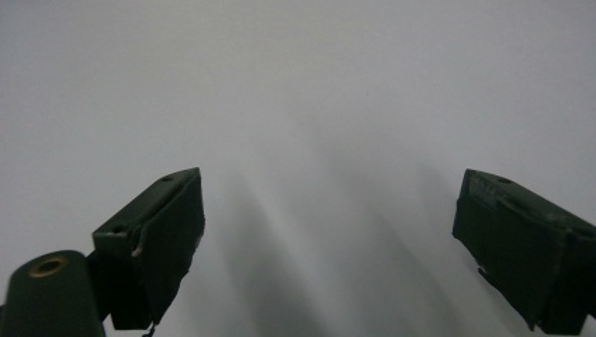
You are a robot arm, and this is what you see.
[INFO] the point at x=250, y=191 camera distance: 0.141 metres.
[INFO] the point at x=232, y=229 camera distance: 0.132 metres.
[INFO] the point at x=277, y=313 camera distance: 0.114 metres.
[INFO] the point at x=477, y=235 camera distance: 0.081 metres.
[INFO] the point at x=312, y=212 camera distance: 0.133 metres.
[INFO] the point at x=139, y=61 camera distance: 0.194 metres.
